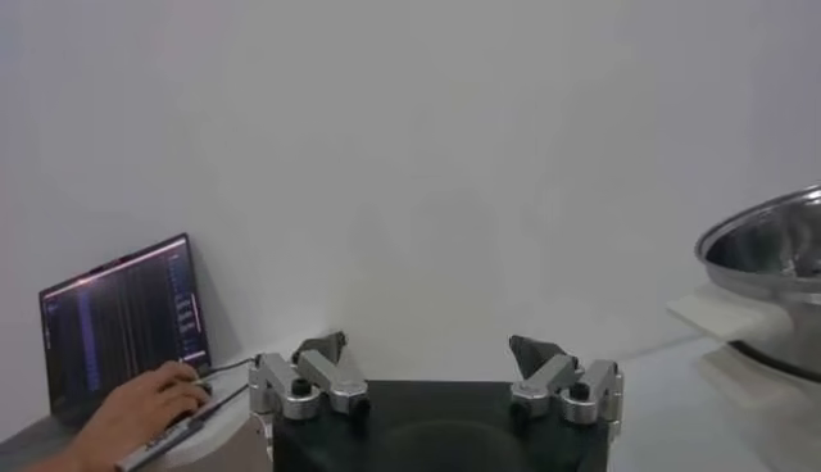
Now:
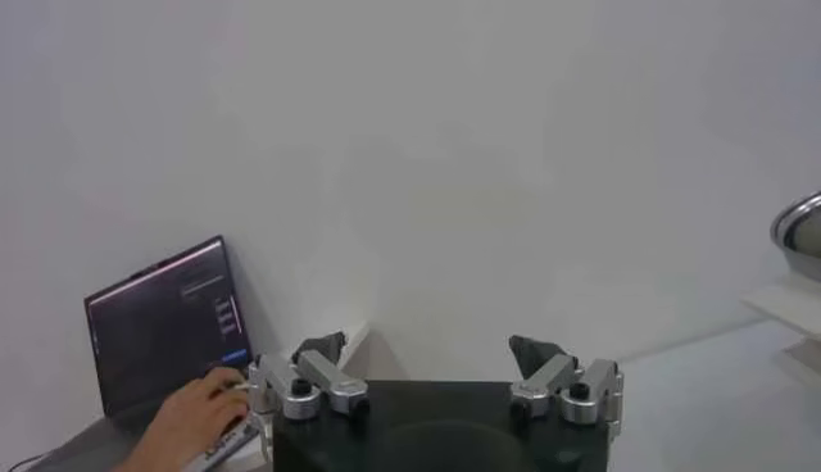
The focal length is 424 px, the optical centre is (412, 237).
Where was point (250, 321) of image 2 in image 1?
[210, 320]
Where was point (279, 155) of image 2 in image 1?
[248, 156]
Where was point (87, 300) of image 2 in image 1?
[42, 294]
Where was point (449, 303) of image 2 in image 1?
[409, 309]
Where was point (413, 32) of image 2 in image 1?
[385, 45]
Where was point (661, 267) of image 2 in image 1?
[611, 282]
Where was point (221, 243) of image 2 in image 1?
[186, 240]
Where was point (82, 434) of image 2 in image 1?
[24, 431]
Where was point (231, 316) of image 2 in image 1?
[191, 314]
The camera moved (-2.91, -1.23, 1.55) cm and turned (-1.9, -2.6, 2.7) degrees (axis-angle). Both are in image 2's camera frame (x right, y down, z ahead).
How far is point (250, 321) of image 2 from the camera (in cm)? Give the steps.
Match in image 1: (210, 320)
Lens distortion: small
Corrected for the turn = (210, 320) rotated by (1.9, 2.6, -2.7) degrees = (238, 313)
Disparity in x = 238 − 250 = -12 px
Pixels from centre = 238 − 412 = -174 px
Depth = (focal length × move right − pixels from centre × move ahead) / disparity = (424 × (-2.91) − (-174) × 1.55) / (-12) = (-1233.84 − (-269.7)) / (-12) = -964.14 / (-12) = 80.3 cm
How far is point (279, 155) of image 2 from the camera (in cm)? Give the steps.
Match in image 1: (248, 156)
Lens distortion: small
Corrected for the turn = (248, 156) rotated by (1.9, 2.6, -2.7) degrees = (265, 150)
Disparity in x = 265 − 279 = -14 px
Pixels from centre = 265 − 412 = -147 px
Depth = (focal length × move right − pixels from centre × move ahead) / disparity = (424 × (-2.91) − (-147) × 1.55) / (-14) = (-1233.84 − (-227.85)) / (-14) = -1005.99 / (-14) = 71.9 cm
